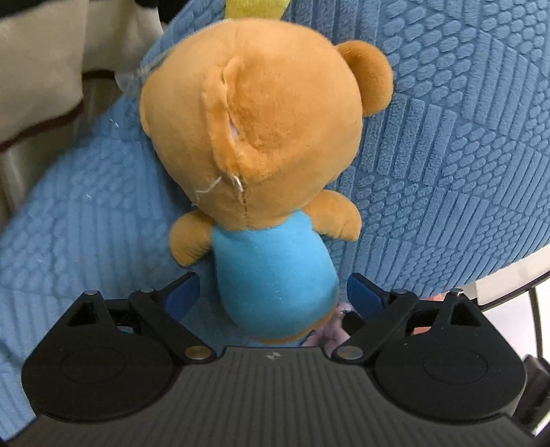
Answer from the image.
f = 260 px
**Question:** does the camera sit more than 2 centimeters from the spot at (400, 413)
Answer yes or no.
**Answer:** Yes

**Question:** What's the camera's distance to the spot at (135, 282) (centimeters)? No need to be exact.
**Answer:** Relative to the camera, the spot at (135, 282) sits at a depth of 16 centimeters.

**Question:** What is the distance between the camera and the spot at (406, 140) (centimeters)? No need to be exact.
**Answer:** The camera sees the spot at (406, 140) at a depth of 16 centimeters.

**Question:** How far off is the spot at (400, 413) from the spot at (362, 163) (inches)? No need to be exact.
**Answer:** The spot at (362, 163) and the spot at (400, 413) are 6 inches apart.

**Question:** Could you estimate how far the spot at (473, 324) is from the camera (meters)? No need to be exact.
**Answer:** The spot at (473, 324) sits 0.07 meters from the camera.

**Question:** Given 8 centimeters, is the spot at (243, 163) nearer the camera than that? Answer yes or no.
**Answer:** No

